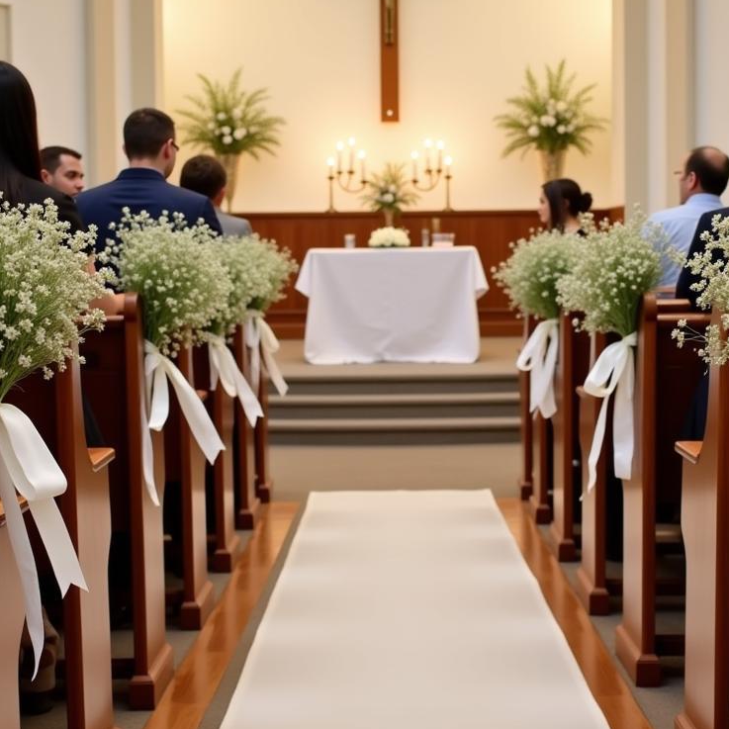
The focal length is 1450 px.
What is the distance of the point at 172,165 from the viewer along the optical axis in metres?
4.95

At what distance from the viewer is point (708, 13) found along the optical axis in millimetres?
10067

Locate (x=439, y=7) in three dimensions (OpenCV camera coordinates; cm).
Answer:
(67, -320, 1307)

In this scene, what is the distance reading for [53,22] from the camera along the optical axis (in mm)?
9844

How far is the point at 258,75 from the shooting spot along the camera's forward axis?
42.9 feet

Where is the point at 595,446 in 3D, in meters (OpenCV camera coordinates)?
(0.69, 0.24, 4.30)

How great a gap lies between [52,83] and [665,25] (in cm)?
427

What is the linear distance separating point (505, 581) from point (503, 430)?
11.4 feet

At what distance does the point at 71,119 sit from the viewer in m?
10.0

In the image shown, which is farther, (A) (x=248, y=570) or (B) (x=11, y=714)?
(A) (x=248, y=570)

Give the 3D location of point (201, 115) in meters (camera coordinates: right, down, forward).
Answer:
(-1.44, -2.21, 12.93)

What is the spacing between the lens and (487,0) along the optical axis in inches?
512

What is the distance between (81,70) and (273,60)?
3.24m

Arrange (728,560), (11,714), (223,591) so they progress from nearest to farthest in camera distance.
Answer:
(11,714) → (728,560) → (223,591)

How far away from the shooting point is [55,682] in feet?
12.6

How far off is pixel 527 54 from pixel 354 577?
864 cm

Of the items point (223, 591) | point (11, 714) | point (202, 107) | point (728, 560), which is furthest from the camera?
point (202, 107)

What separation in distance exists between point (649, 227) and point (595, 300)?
31 centimetres

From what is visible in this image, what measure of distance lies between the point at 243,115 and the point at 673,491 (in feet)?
28.8

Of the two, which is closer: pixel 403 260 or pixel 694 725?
pixel 694 725

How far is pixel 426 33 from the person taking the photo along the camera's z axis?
1308 cm

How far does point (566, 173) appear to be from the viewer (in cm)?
1292

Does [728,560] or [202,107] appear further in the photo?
[202,107]
